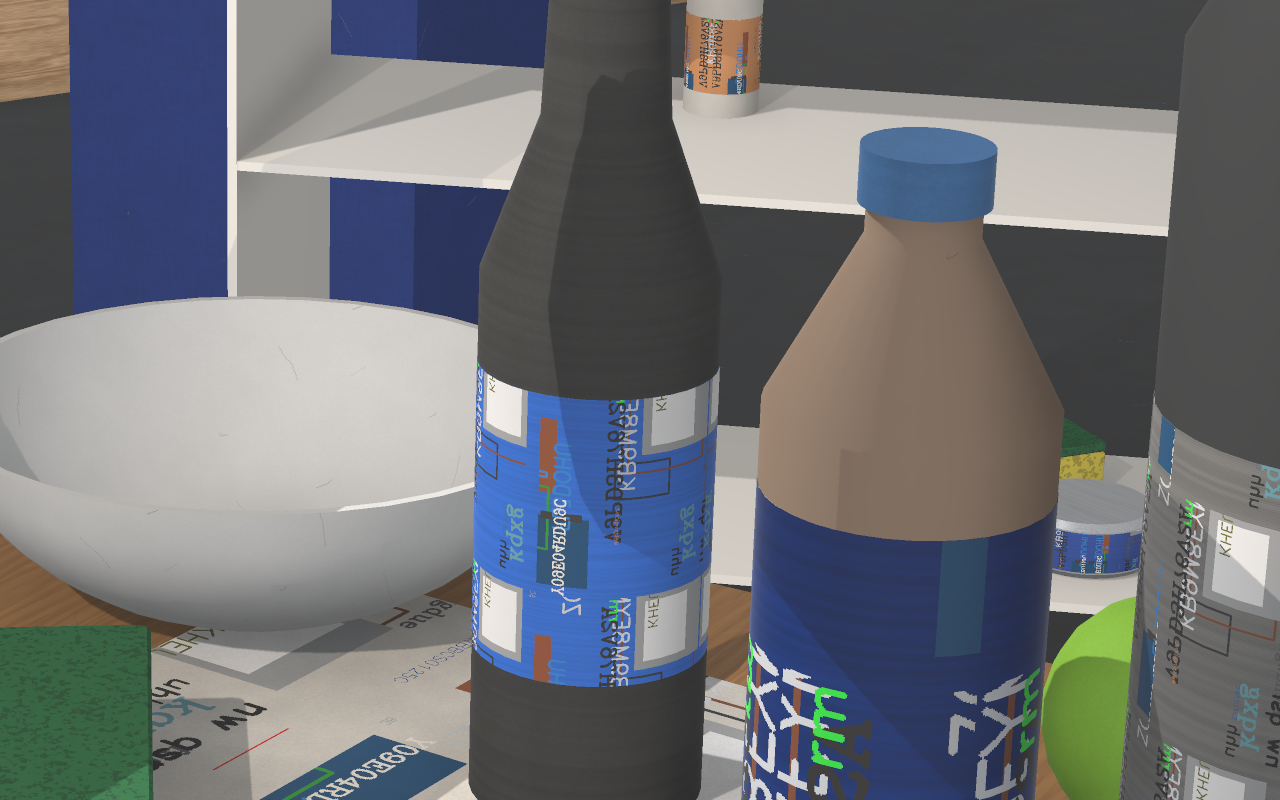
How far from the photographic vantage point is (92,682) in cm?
91.6

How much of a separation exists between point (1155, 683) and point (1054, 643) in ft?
6.42

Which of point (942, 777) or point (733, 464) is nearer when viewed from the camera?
point (942, 777)

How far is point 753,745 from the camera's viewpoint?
83.8 cm

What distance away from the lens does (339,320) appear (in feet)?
3.73

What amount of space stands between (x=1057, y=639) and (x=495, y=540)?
73.20 inches

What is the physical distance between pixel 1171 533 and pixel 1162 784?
5.6cm

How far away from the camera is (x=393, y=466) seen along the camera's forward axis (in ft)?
3.67

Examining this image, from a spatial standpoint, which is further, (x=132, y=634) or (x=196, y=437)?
(x=196, y=437)

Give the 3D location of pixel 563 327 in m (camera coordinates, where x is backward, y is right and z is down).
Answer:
(-0.878, -0.018, -0.017)

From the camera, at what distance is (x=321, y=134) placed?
2206 millimetres

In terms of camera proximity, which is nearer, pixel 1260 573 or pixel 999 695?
pixel 1260 573

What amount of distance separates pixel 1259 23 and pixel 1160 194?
1.43 meters

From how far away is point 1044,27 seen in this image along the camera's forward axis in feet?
14.91

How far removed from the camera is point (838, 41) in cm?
444.0

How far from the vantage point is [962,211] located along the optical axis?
0.79 meters

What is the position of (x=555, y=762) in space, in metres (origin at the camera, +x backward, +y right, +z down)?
(-0.915, -0.021, 0.090)
